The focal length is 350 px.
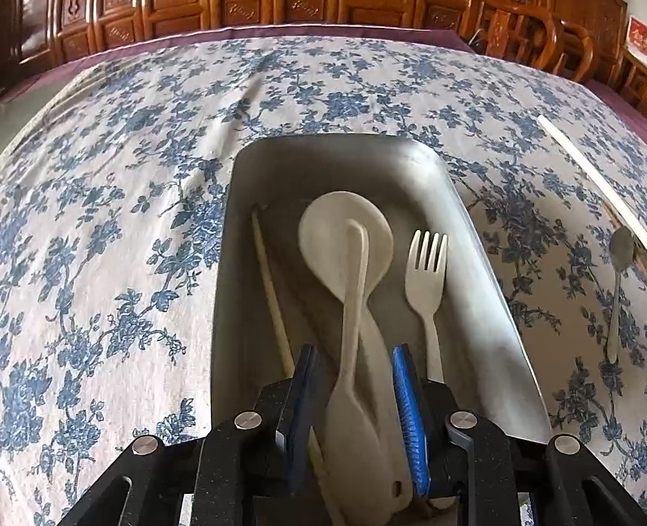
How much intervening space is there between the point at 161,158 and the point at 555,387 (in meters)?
0.351

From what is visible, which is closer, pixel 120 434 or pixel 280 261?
pixel 120 434

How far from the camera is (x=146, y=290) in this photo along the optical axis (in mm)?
196

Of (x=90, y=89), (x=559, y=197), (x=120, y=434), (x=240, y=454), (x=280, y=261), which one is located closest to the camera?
(x=240, y=454)

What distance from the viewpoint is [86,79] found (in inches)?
16.98

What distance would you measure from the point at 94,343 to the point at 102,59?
1194 millimetres

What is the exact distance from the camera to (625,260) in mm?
217

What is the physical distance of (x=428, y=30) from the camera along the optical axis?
965mm

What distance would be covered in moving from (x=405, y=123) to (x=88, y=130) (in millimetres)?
366

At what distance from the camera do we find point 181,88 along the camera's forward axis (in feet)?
1.229

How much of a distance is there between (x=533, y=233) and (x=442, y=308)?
0.118m

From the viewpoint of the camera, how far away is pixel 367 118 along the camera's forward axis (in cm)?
32.3

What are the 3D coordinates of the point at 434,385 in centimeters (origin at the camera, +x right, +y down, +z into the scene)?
(3.3, 3.6, 9.5)

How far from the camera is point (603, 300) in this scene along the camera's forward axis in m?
0.198

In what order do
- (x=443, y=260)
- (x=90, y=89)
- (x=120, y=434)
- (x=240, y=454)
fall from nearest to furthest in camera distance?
1. (x=240, y=454)
2. (x=120, y=434)
3. (x=443, y=260)
4. (x=90, y=89)

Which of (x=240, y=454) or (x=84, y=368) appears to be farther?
(x=84, y=368)

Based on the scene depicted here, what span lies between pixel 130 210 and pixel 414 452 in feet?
0.838

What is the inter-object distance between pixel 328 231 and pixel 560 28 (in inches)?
32.19

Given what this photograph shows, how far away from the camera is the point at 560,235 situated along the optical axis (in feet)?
0.777

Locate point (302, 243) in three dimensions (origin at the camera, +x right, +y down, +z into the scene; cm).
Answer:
(-1.2, -1.1, 19.1)

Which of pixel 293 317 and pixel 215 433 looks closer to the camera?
pixel 215 433

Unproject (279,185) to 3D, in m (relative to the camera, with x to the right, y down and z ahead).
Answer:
(-0.029, -0.050, 0.222)

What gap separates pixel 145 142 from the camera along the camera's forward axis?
0.972 feet
